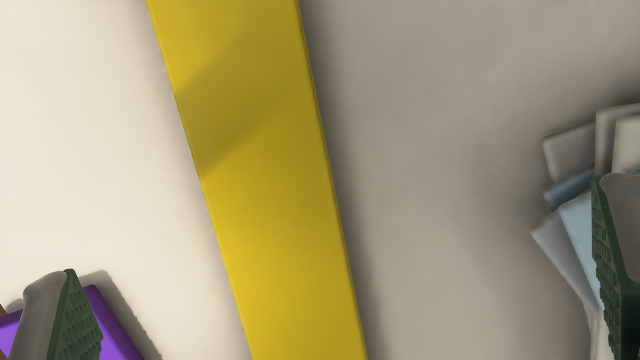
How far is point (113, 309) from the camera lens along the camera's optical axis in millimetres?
229

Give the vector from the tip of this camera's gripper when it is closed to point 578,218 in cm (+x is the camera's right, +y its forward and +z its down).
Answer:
(7.8, 2.1, -1.0)

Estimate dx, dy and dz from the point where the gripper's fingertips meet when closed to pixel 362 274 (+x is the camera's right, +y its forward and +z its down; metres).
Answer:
(0.014, 0.065, 0.015)

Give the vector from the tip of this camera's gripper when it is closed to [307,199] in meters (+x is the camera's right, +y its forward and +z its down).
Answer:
(-0.007, 0.040, -0.015)

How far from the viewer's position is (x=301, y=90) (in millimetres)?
181

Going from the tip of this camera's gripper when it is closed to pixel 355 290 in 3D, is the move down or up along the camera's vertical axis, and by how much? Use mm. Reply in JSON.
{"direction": "down", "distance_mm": 22}

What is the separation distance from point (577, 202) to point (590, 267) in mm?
24

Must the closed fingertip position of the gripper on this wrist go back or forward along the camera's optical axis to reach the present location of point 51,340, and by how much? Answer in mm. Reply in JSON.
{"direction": "back", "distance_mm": 30}

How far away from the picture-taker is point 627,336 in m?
0.108

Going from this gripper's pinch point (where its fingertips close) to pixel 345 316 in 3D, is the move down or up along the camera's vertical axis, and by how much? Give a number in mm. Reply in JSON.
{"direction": "down", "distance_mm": 30}

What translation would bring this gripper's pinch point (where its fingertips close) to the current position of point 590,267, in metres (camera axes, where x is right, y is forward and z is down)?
(0.085, 0.029, 0.006)

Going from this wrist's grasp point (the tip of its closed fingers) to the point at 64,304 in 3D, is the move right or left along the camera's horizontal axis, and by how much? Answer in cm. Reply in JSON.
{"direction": "left", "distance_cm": 6.6}

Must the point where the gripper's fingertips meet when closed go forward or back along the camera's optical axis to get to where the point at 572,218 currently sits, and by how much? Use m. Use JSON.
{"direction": "forward", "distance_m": 0.021}

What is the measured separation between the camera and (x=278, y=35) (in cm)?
17.4

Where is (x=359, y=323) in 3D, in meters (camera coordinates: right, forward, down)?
(0.015, 0.220, 0.055)

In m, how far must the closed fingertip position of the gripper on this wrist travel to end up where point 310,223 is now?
0.045

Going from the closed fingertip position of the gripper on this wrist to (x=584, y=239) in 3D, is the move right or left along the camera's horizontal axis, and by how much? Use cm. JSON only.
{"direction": "right", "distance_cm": 8.1}

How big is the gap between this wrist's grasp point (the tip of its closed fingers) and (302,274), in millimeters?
55
